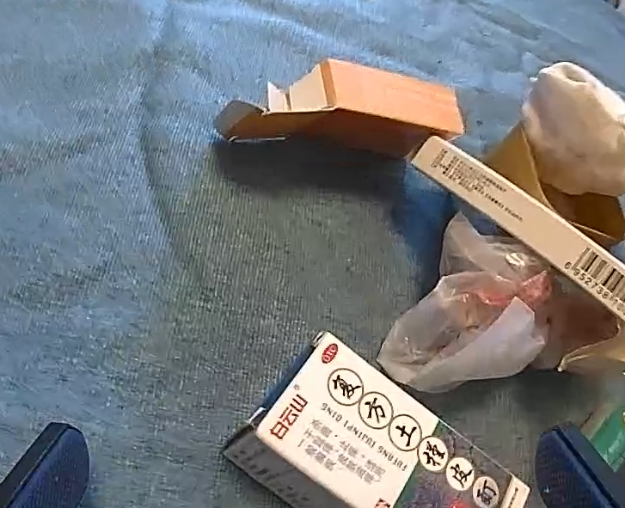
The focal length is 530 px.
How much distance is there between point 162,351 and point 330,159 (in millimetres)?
104

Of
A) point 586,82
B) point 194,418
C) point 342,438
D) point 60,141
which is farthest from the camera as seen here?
point 586,82

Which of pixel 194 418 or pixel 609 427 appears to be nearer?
pixel 194 418

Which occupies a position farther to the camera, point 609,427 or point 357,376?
point 609,427

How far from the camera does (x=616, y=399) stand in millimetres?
207

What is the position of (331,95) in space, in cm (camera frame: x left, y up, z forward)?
(-0.6, 5.3, 17.0)

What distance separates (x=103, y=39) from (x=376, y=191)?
134 mm

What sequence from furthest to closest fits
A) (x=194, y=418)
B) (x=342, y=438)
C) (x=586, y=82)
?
(x=586, y=82)
(x=194, y=418)
(x=342, y=438)

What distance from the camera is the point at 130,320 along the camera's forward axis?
151 millimetres

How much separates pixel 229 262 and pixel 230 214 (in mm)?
19

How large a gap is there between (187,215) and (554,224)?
4.77 inches

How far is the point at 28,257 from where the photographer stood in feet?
0.483

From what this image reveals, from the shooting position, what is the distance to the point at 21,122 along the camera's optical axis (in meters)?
0.168

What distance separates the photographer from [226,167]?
190 mm

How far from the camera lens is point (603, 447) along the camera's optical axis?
16.6 cm

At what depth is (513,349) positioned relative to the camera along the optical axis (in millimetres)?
144

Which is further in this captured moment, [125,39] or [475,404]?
[125,39]

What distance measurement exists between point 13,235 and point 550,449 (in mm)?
162

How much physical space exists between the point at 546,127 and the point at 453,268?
9.5cm

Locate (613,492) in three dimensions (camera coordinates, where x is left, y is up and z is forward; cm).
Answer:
(-5.5, -4.3, 7.7)

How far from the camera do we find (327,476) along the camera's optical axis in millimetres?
114

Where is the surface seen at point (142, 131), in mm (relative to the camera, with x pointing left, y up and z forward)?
(63, 46, 186)

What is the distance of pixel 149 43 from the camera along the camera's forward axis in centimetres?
21.0
